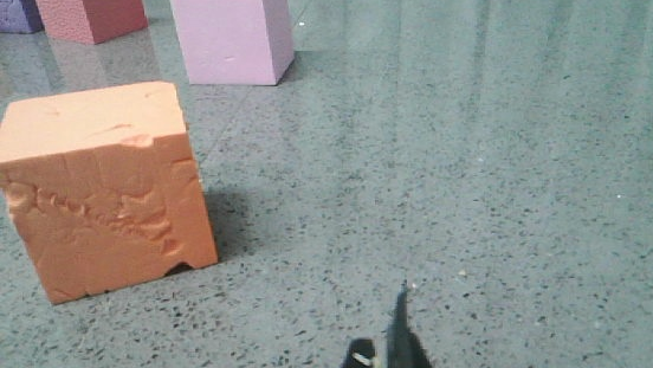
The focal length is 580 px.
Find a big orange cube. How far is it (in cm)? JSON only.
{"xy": [108, 187], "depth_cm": 20.6}
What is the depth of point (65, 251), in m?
0.212
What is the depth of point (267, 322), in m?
0.209
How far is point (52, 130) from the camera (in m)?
0.210
